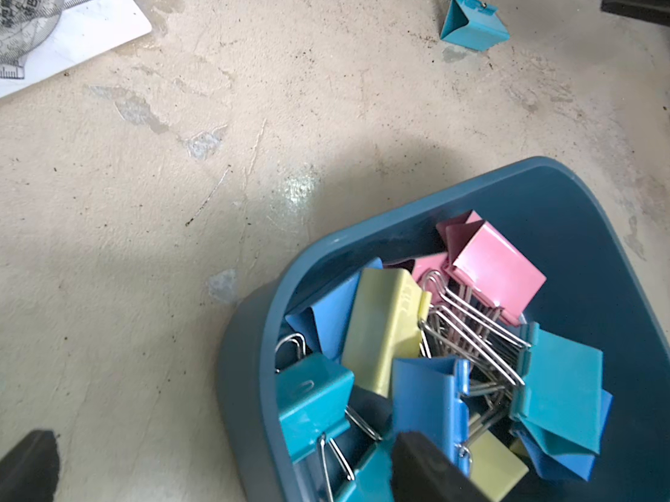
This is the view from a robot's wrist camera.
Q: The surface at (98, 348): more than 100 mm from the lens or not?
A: Yes
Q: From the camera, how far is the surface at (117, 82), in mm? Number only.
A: 167
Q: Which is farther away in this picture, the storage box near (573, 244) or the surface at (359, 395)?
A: storage box near (573, 244)
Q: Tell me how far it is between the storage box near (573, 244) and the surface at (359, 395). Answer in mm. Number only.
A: 156
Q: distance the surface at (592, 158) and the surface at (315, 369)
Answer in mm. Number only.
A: 362
